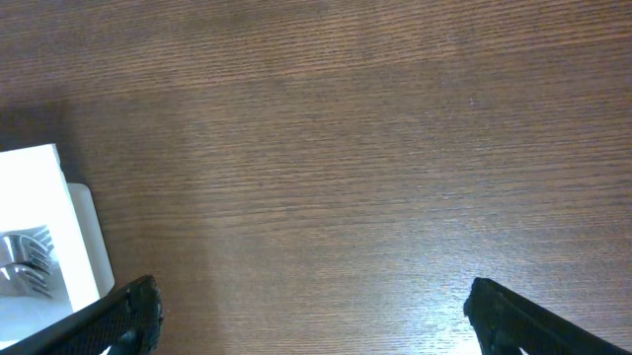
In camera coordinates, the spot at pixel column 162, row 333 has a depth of 0.244 m.
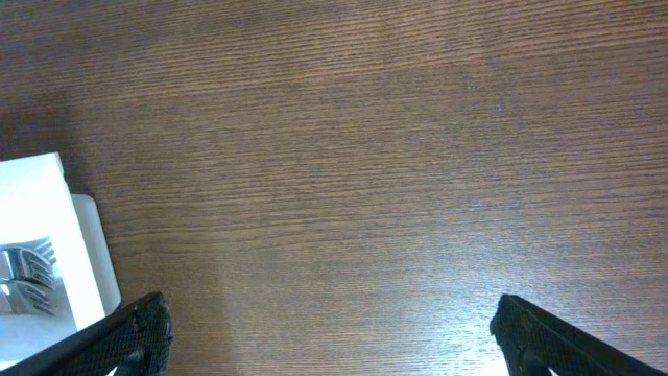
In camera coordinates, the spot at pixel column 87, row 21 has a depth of 0.216 m.
